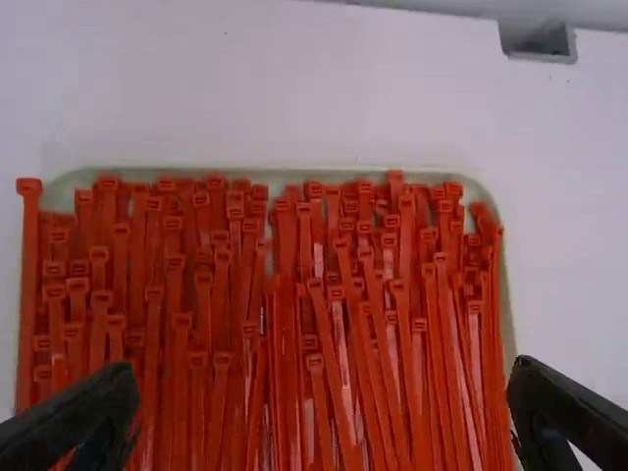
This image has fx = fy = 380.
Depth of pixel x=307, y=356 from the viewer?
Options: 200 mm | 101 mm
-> 200 mm
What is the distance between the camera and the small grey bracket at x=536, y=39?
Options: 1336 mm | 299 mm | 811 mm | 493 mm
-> 299 mm
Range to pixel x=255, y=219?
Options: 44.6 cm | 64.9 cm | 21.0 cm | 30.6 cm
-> 21.0 cm
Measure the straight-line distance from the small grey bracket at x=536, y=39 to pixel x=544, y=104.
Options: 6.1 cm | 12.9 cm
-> 6.1 cm
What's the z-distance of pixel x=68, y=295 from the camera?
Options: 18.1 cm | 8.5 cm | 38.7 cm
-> 18.1 cm
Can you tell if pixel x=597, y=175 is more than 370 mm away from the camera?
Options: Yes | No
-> No
